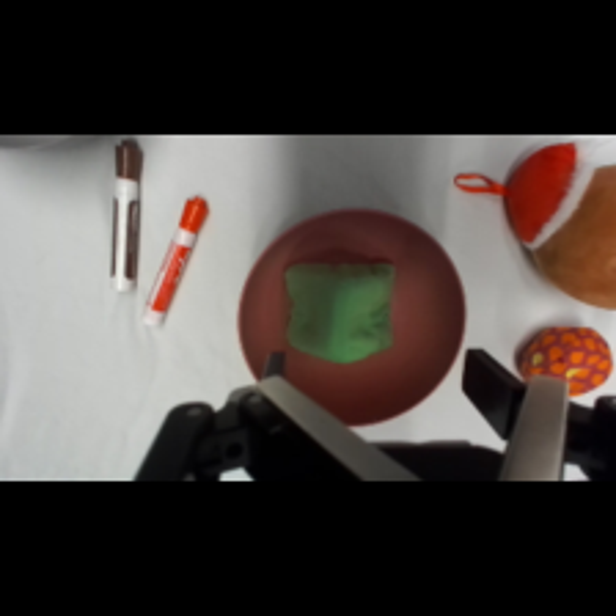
Suppose the orange patterned ball stays put and the green triangle gets nudged away from it. Seen from the camera, does the green triangle slide left or right?
Answer:
left
Relative to the red-and-white toy, is steering to the right a move away from or toward it?
Answer:
toward
To widen the gap between the orange patterned ball and the green triangle by nudging only the green triangle, which side of the green triangle do you touch, left or right, in the camera's view?
Answer:
right
